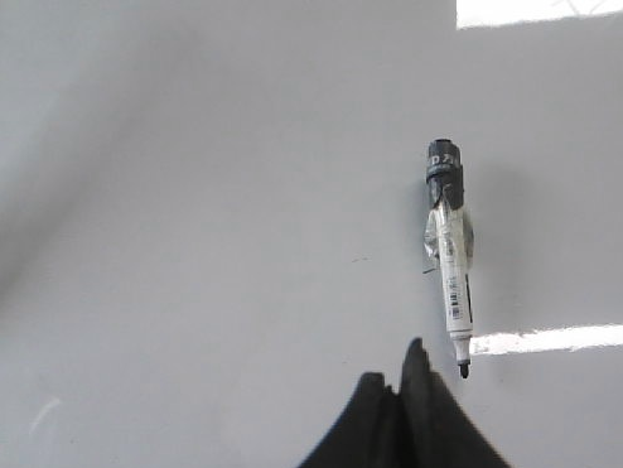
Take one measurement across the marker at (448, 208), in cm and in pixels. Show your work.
Actual size: about 11.2 cm
Edge pixels: (448, 139), (448, 333)
Size in pixels = 333 - 139 = 194 px
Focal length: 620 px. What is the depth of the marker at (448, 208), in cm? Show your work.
Depth = focal length * actual size / size in pixels = 620 * 11.2 / 194 = 35.8 cm
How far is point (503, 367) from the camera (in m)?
0.363
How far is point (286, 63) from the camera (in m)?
0.402
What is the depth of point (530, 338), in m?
0.365
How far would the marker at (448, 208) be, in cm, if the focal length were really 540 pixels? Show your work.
Depth = focal length * actual size / size in pixels = 540 * 11.2 / 194 = 31.2 cm
